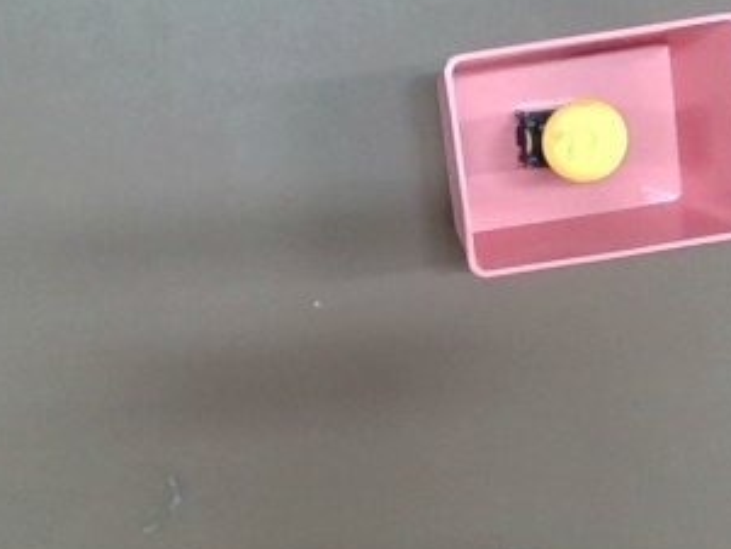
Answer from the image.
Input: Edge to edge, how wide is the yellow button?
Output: 0.038 metres
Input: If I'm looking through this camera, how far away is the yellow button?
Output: 0.436 metres
